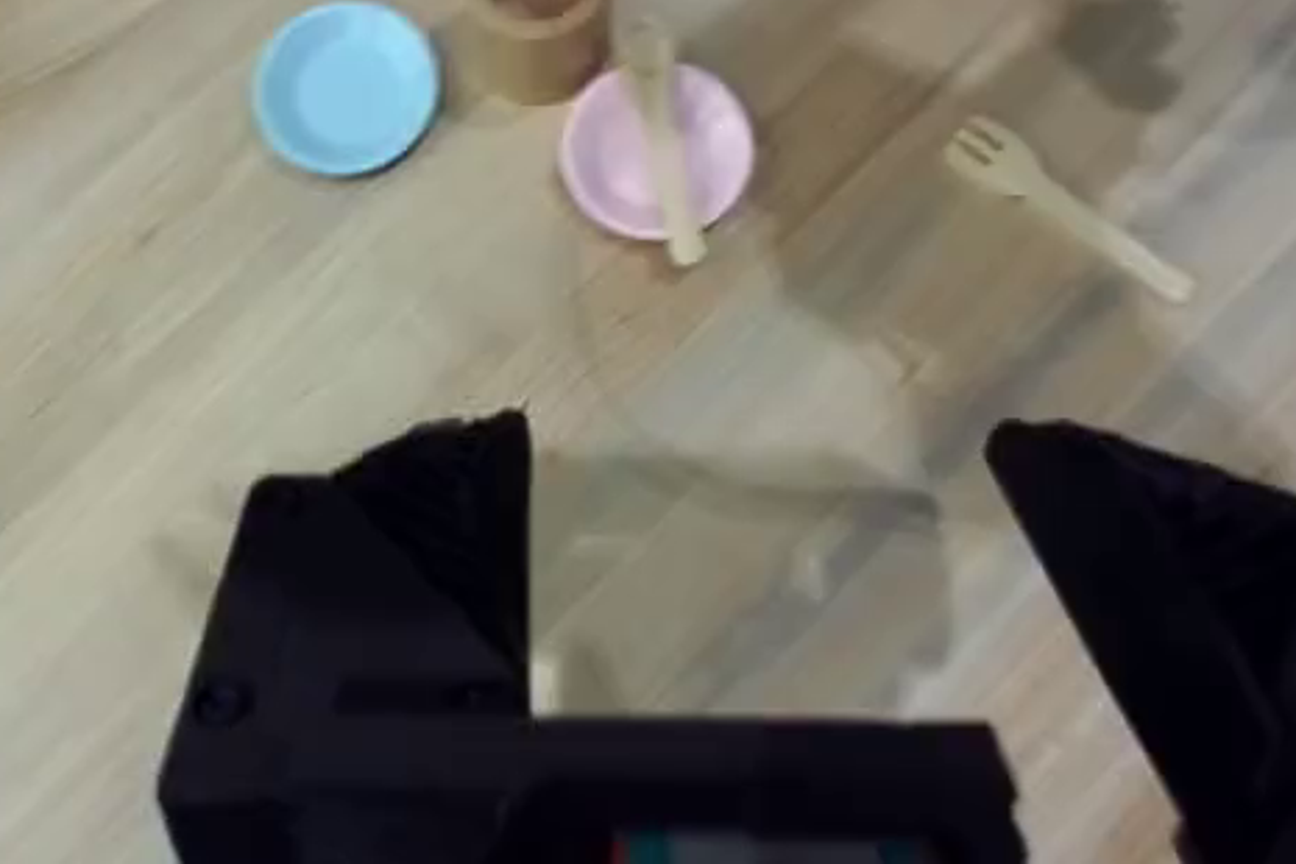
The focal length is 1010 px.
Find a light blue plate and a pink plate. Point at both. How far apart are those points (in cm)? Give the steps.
Light blue plate: pixel (346, 71), depth ≈ 44.3 cm
Pink plate: pixel (606, 137), depth ≈ 43.2 cm
Difference across the image ≈ 11.7 cm
Depth difference = 44.3 - 43.2 = 1.1 cm
Total distance = √(difference across the image² + depth difference²) = √(11.7² + 1.1²) = 11.8 cm
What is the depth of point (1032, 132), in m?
0.43
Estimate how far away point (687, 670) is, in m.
0.40
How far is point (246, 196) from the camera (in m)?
0.44
